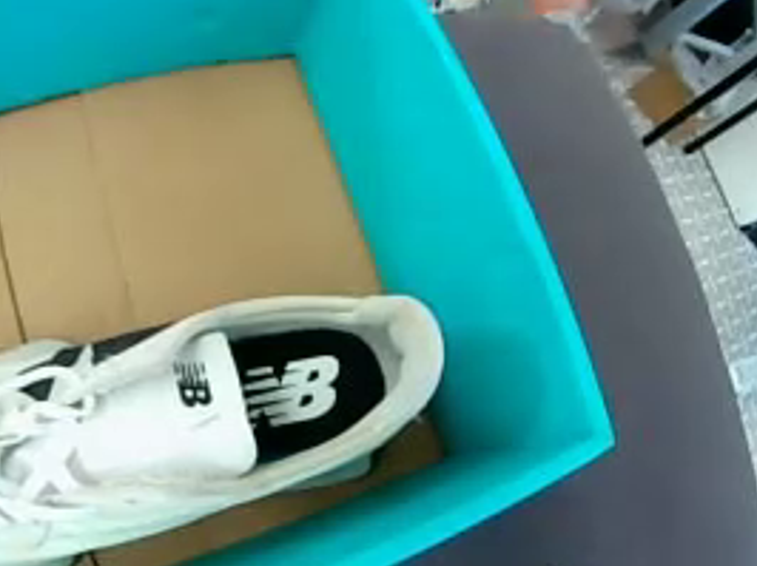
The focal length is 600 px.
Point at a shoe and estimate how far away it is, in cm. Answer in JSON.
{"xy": [46, 453], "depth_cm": 20.7}
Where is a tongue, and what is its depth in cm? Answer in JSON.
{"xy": [175, 425], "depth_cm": 21.1}
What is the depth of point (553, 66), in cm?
46.5
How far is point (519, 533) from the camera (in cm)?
36.3
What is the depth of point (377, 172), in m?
0.329
